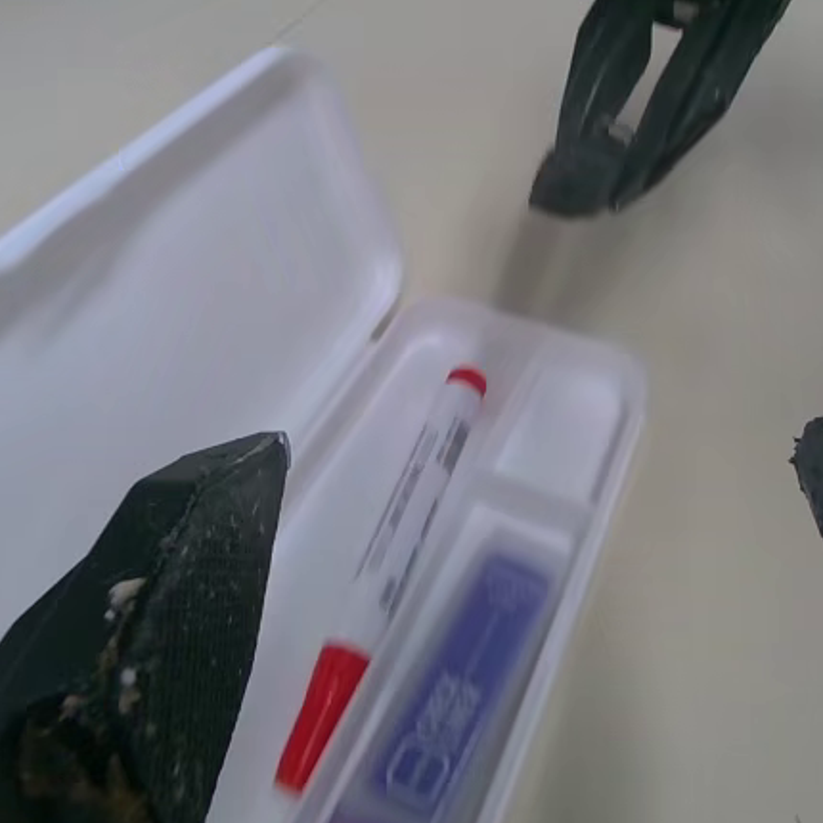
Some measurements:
Edge to edge, the red marker spans 1.4 cm.
End to end, the red marker spans about 13.2 cm.
The range from the camera to the red marker is 20.8 cm.
